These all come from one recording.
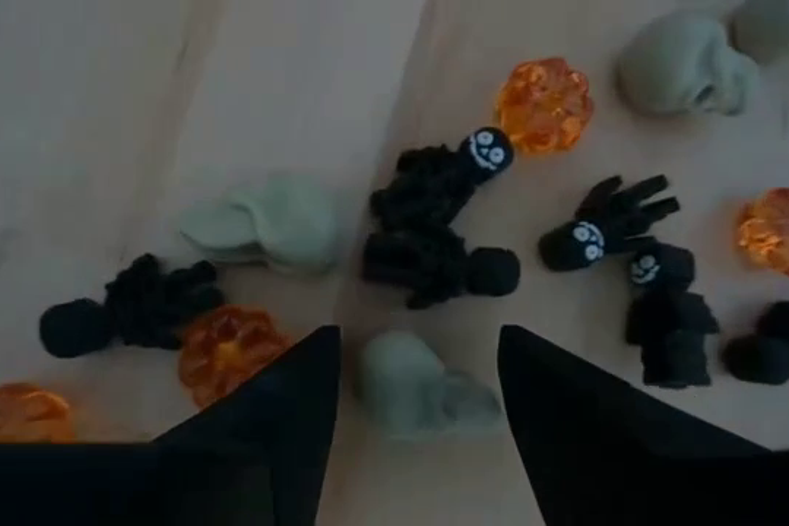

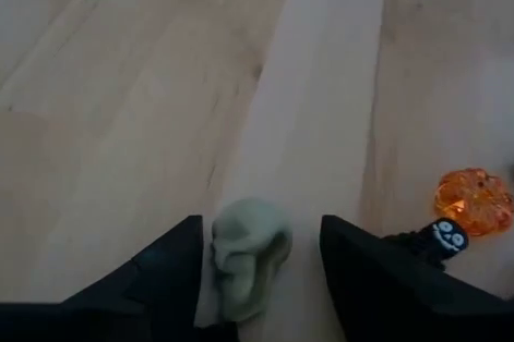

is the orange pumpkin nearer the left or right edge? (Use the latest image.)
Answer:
right
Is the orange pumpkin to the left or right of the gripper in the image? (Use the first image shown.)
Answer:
left
